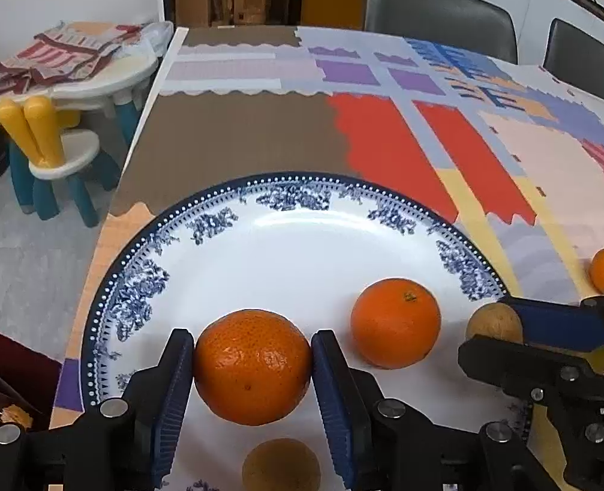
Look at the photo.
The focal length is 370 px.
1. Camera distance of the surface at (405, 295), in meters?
0.150 m.
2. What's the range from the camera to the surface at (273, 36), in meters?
0.466 m.
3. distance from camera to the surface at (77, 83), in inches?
33.1 in.
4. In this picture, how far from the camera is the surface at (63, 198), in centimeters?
118.0 cm.
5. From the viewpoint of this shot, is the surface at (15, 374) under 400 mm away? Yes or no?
Yes.
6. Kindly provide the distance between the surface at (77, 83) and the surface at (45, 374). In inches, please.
35.6 in.
